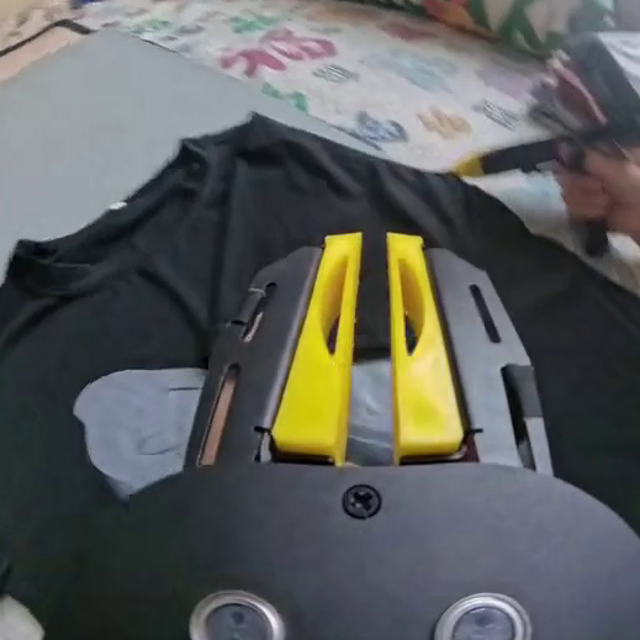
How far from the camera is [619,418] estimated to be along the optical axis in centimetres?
24.5

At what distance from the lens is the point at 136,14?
2.671 feet

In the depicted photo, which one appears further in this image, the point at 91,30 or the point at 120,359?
the point at 91,30

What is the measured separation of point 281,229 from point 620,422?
0.384 meters

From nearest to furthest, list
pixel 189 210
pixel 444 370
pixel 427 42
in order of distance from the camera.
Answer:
pixel 444 370 → pixel 189 210 → pixel 427 42

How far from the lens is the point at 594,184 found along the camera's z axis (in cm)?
27.0

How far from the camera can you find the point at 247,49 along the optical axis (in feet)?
1.904

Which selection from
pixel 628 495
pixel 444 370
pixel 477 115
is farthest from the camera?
pixel 477 115

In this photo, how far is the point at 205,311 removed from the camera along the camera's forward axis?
312 millimetres

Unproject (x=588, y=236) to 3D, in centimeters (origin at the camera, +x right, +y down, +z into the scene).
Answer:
(32.1, -8.4, 32.6)

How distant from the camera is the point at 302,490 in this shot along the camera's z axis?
0.187 feet

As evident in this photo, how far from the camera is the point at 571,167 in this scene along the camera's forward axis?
10.75 inches

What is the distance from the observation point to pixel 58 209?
386mm

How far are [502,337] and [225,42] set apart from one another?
87.6 centimetres

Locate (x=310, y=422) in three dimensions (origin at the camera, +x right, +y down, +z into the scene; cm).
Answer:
(-0.2, 2.1, 7.2)

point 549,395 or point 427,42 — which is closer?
point 549,395

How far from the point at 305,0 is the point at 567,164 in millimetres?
1050

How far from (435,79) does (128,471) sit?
73.2cm

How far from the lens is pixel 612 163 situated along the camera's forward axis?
24.5 centimetres

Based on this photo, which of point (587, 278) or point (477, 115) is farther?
point (477, 115)

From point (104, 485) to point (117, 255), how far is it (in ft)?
0.736

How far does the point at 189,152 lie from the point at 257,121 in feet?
0.323

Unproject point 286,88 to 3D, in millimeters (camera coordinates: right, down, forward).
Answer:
(-68, -381, 496)
